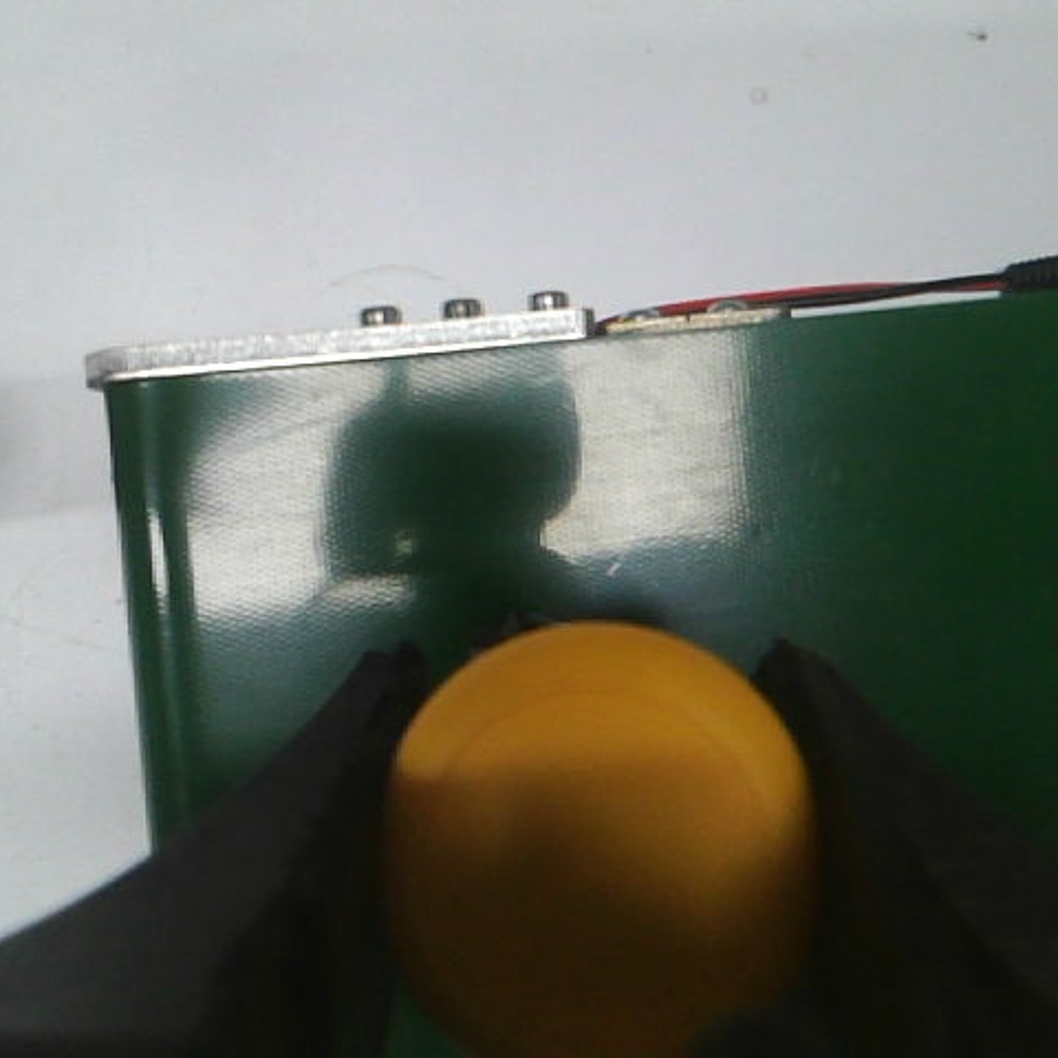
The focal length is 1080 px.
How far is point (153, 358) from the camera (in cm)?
16.9
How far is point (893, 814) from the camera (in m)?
0.09
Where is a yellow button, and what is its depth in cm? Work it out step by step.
Pixel: (600, 854)
Opposite edges: (386, 839), (814, 839)
Apparent span = 814 - 386 = 428 px
Physical span: about 4.0 cm
Distance = focal length * physical span / apparent span = 1080 * 4.0 / 428 = 10.1 cm
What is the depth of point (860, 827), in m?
0.09
